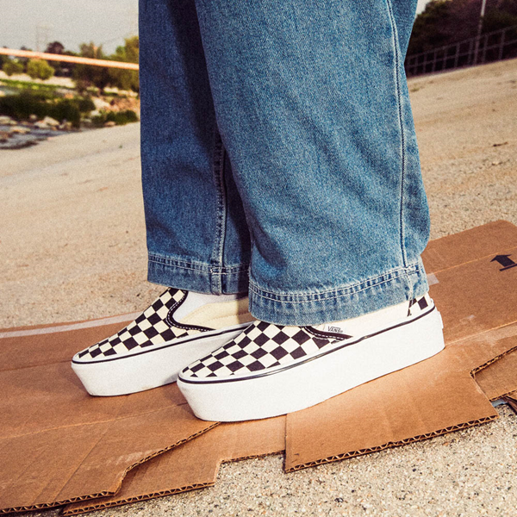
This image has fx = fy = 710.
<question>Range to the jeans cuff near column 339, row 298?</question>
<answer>669 mm</answer>
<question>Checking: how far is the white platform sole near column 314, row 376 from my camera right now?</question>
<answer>680 mm</answer>
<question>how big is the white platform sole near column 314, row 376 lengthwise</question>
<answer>248 mm</answer>
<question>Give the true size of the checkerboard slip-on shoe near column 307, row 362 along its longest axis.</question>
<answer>257 mm</answer>
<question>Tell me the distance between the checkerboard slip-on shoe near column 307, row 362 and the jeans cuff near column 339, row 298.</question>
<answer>69 mm</answer>
